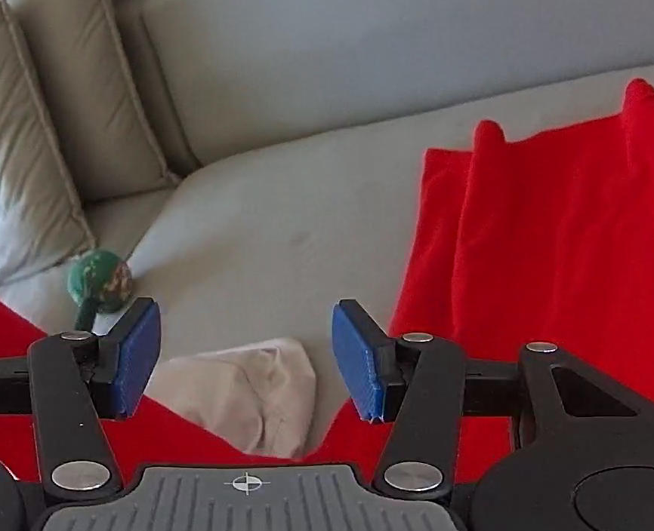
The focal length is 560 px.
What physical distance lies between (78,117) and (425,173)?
566 millimetres

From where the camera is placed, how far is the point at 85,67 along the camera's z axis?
767 millimetres

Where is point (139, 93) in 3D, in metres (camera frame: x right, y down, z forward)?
(-0.301, -0.276, 0.843)

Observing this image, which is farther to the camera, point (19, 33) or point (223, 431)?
point (19, 33)

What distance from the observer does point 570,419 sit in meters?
0.074

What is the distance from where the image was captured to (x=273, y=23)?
69.0 cm

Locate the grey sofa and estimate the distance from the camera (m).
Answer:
(316, 192), 0.629 m

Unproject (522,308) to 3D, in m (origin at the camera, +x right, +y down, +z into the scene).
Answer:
(0.147, 0.035, 0.408)

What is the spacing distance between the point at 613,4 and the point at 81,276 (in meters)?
0.677

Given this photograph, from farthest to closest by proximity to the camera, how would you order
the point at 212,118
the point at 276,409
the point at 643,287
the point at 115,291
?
the point at 212,118, the point at 115,291, the point at 276,409, the point at 643,287

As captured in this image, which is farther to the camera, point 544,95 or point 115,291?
point 115,291

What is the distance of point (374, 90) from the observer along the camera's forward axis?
673mm

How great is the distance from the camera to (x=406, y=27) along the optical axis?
61.0 cm

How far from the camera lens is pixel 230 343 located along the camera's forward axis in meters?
0.536

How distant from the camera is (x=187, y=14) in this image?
0.747 metres

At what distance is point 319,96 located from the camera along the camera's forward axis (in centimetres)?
71.4

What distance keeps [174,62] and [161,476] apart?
0.843m

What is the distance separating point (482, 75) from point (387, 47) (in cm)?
12.1
